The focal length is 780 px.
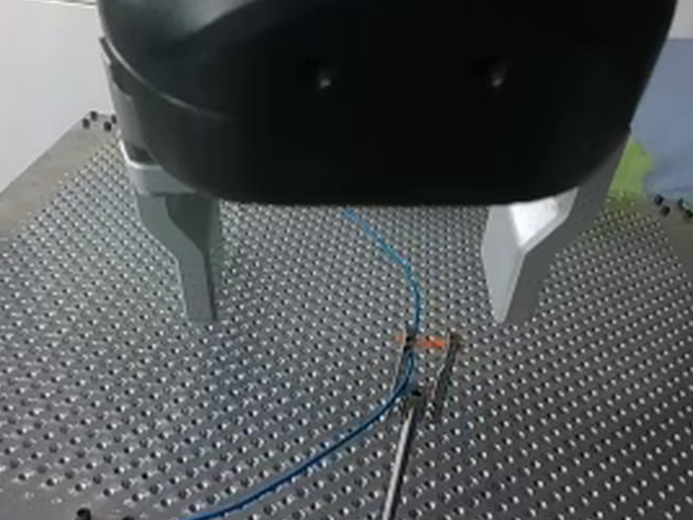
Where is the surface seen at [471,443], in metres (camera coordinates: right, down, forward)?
(0.097, 0.143, 0.619)

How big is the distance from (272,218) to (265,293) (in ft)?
0.51

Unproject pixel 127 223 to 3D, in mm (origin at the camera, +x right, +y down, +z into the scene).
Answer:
(-237, -39, 839)

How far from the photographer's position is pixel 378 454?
595mm

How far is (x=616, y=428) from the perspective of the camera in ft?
2.16

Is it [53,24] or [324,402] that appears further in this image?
[53,24]

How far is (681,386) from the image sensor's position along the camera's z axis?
0.72 m

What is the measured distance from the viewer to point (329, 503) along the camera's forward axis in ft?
1.79

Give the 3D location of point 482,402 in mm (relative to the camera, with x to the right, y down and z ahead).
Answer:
(113, 119, 663)

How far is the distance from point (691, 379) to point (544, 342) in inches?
5.15

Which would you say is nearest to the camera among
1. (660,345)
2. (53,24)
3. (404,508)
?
(404,508)

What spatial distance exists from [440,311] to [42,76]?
1.14 meters

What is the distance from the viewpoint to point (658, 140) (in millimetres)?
1199

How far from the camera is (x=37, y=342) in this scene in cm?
65.0

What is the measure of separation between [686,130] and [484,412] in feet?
2.50

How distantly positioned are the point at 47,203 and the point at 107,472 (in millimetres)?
409

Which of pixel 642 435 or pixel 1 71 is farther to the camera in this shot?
pixel 1 71

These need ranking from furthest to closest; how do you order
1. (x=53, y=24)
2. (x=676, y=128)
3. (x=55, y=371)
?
(x=53, y=24), (x=676, y=128), (x=55, y=371)

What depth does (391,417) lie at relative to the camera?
24.79 inches

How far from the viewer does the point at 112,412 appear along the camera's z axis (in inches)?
23.32

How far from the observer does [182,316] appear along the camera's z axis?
27.90 inches

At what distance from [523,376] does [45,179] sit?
1.895 feet

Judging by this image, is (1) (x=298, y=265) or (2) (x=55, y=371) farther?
(1) (x=298, y=265)
